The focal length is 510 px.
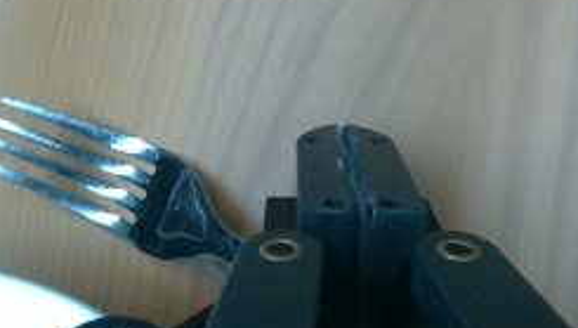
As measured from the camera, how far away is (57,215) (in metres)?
0.137

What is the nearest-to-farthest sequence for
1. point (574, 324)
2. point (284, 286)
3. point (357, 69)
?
point (284, 286) < point (574, 324) < point (357, 69)

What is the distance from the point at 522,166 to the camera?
0.099 metres

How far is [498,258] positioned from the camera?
0.073m

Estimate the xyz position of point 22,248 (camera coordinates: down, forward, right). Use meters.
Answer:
(0.023, 0.141, -0.073)

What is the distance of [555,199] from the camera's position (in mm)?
96

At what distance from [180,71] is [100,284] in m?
0.058

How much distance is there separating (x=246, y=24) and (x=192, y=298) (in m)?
0.066

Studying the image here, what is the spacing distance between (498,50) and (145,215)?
0.290ft

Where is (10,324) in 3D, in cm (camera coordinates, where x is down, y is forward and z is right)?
(3.2, 10.1, -5.5)

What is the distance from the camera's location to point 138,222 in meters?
0.126

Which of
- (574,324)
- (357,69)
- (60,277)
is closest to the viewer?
(574,324)

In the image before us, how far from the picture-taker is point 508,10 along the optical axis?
0.104m

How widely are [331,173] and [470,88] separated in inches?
1.45

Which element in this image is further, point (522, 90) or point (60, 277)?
point (60, 277)

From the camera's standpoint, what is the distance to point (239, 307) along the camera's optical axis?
0.212 ft

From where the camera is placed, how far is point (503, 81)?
103 mm

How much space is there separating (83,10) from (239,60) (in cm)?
5.1

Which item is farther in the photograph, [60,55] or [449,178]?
[60,55]

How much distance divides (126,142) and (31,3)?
0.054m

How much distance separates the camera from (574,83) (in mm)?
98

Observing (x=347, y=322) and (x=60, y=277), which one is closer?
(x=347, y=322)

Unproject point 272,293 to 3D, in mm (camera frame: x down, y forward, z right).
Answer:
(17, 67, -2)
